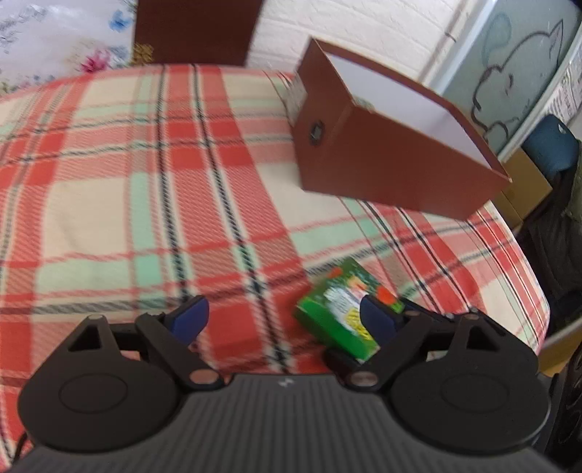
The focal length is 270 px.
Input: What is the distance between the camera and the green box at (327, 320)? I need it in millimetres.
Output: Looks like 165 mm.
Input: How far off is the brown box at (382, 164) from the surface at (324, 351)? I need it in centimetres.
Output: Best guess: 17.0 cm.
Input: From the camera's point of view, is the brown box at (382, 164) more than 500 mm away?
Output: no
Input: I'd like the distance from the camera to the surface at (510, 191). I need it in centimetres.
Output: Roughly 109.9 cm.
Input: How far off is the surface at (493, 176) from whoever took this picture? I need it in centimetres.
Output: Its depth is about 25.6 cm.
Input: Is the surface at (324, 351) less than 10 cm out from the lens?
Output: no
